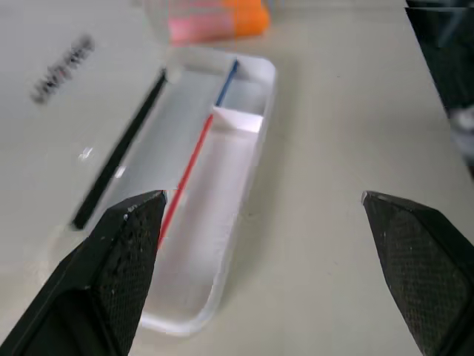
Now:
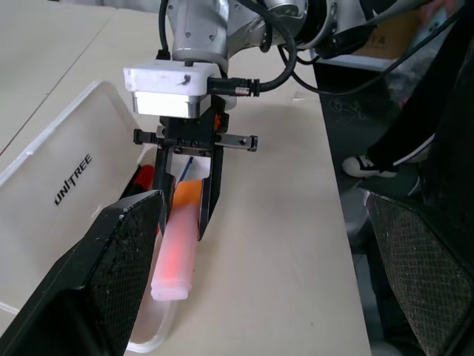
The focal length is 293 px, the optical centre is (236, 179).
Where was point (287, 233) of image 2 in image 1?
[379, 165]
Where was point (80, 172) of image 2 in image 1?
[76, 61]
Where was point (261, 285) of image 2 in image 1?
[351, 237]
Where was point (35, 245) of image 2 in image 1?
[6, 163]
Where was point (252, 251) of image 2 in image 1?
[332, 189]
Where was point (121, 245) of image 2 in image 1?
on the gripper
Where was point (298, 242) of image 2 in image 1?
[396, 178]
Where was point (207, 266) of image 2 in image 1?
[270, 208]
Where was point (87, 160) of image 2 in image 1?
[88, 45]
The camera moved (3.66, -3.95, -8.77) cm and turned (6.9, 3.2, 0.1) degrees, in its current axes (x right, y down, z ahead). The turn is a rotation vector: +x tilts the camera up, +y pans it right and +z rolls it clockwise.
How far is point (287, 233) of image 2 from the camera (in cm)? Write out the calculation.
Match in image 1: (379, 165)
Lens distortion: small
Without the rotation = (379, 165) rotated by (-6.9, -3.2, -0.1) degrees = (359, 200)
Disparity in x = 359 - 287 = 72 px
Pixels from centre = 359 - 236 = 123 px
Depth = (focal length * move right - pixels from centre * move ahead) / disparity = (293 * 3.66 - 123 * (-8.77)) / 72 = (1072.38 - (-1078.71)) / 72 = 2151.09 / 72 = 29.9 cm
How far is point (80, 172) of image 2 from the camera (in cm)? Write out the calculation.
Match in image 1: (76, 61)
Lens distortion: small
Without the rotation = (76, 61) rotated by (-6.9, -3.2, -0.1) degrees = (61, 98)
Disparity in y = 98 - 172 = -74 px
Pixels from centre = 98 - 179 = -81 px
Depth = (focal length * move down - pixels from centre * move ahead) / disparity = (293 * (-3.95) - (-81) * (-8.77)) / (-74) = (-1157.35 - 710.37) / (-74) = -1867.72 / (-74) = 25.2 cm
